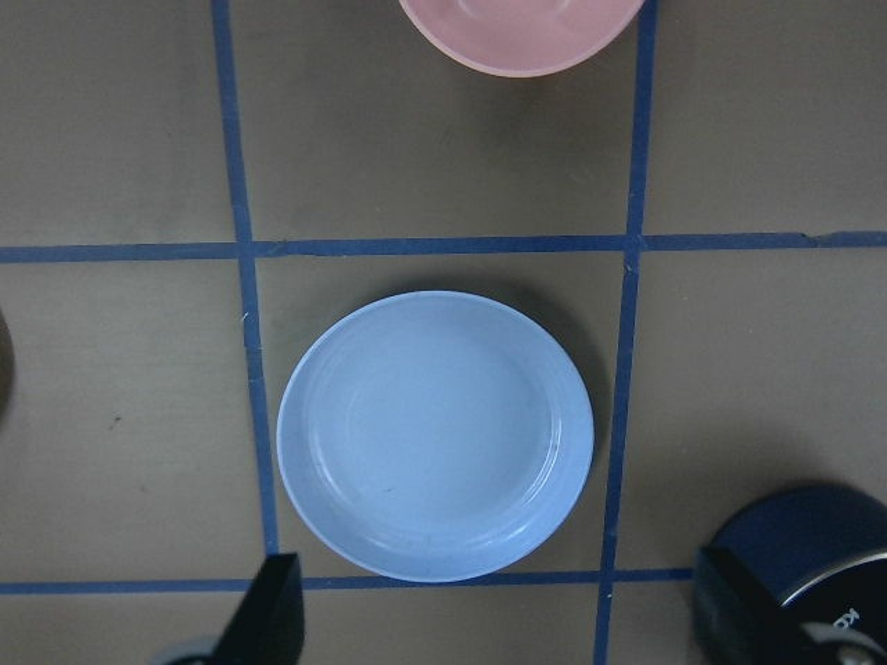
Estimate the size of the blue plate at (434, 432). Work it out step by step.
Physical size ~ 20.1 cm
Opposite edges: (277, 437), (593, 437)
Size in pixels = 593 - 277 = 316 px
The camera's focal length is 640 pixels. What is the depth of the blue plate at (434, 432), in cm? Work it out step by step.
Distance from the camera = focal length * physical size / size in pixels = 640 * 20.1 / 316 = 40.7 cm
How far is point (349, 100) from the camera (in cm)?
37.2
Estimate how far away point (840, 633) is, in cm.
38.4
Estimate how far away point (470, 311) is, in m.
0.393
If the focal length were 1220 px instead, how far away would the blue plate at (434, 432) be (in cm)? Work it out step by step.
Distance from the camera = focal length * physical size / size in pixels = 1220 * 20.1 / 316 = 77.6 cm
